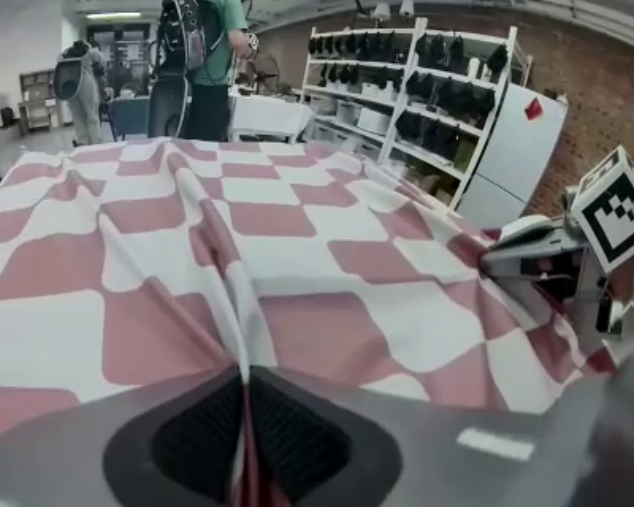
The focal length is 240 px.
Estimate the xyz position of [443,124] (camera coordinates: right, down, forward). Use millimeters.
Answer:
(1323, -1256, 2242)

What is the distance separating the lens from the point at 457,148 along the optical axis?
87.60 inches

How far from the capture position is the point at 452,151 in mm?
2260

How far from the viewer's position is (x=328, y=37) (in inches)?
115.92

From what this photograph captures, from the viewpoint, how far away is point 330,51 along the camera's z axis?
303.1 centimetres

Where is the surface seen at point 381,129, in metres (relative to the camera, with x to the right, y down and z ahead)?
(0.845, -1.502, 2.830)

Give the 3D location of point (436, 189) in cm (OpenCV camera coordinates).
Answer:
(137.2, -70.4, 268.1)

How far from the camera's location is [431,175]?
2.67 metres

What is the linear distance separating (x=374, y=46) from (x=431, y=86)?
0.99 m

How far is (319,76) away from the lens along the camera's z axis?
3369mm

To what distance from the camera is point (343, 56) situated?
9.544 ft

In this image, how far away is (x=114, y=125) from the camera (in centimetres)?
202.0

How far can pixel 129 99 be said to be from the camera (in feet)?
6.38
